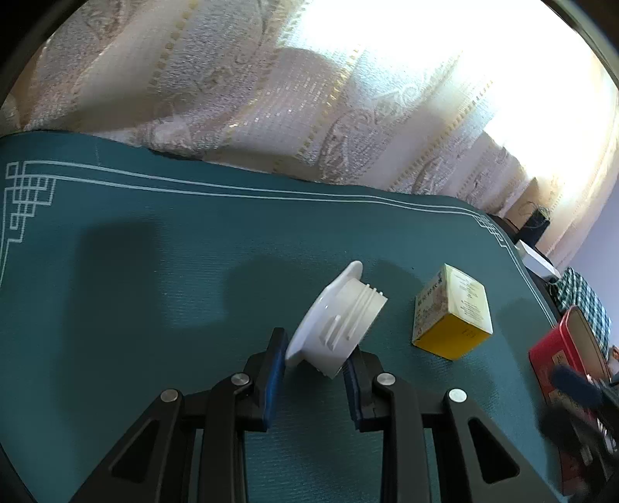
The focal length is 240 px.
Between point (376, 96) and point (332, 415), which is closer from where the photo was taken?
point (332, 415)

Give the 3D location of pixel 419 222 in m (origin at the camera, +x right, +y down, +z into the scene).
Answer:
(0.141, -0.064, 0.286)

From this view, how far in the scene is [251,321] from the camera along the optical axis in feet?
0.47

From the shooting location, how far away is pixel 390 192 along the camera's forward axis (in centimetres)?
32.1

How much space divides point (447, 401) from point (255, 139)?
23.5cm

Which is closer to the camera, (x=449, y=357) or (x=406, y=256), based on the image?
(x=449, y=357)

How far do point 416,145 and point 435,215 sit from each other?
110 millimetres

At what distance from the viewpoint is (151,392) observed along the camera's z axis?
9.6cm

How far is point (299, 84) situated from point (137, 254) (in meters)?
0.20

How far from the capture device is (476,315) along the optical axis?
13.3 cm

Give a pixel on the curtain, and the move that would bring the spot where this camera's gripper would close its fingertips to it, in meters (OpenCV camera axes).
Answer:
(232, 77), offset (-0.069, -0.201, 0.014)

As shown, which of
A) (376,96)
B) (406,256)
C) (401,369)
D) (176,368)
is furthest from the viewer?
(406,256)

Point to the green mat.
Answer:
(155, 271)

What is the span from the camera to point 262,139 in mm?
195

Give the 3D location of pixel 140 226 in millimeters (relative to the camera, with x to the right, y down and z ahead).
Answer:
(-150, -39, 165)

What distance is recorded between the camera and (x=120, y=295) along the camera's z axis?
12.5 cm

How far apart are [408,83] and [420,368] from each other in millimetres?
253

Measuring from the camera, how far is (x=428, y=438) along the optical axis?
0.357 ft

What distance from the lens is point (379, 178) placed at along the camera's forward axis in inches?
11.63
